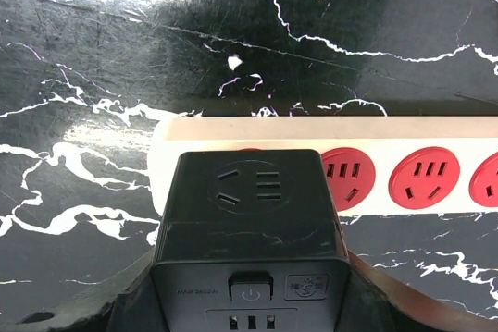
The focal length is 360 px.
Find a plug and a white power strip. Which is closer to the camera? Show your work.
Plug: pixel (250, 269), depth ≈ 10.6 cm
White power strip: pixel (388, 140), depth ≈ 17.3 cm
Comparison: 10.6 < 17.3
Closer to the camera: plug
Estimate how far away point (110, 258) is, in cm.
23.7
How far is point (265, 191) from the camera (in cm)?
12.4
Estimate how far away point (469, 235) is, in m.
0.25
